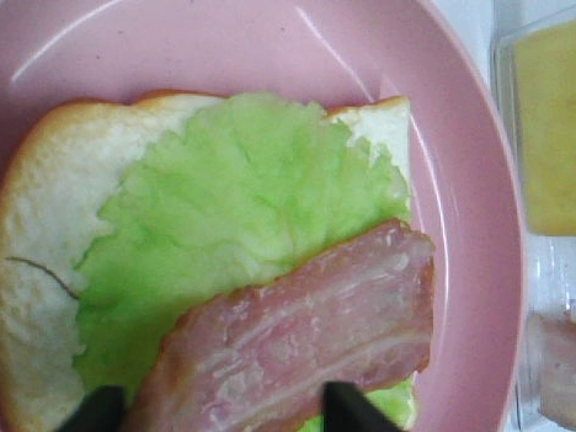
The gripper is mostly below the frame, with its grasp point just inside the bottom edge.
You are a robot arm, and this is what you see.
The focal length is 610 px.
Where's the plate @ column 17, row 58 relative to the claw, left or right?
left
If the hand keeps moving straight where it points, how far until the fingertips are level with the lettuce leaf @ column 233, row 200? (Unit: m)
0.052 metres
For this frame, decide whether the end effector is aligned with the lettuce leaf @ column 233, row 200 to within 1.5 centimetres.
no
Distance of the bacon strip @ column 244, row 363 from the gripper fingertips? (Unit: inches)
1.1 inches
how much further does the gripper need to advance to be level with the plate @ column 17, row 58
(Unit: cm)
4.5 centimetres
